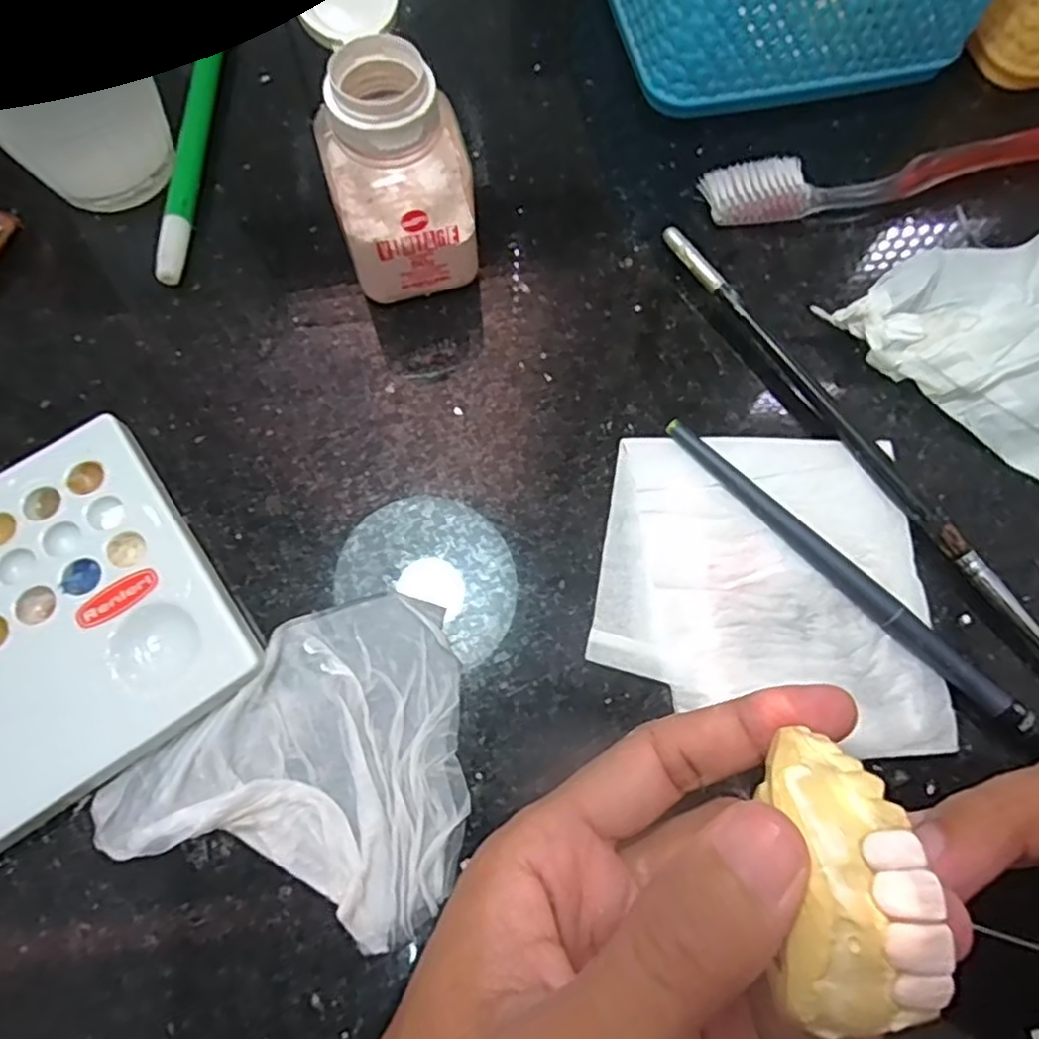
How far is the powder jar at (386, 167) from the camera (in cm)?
20.4
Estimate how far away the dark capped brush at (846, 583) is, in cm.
19.8
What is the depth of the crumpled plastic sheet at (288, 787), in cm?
18.2
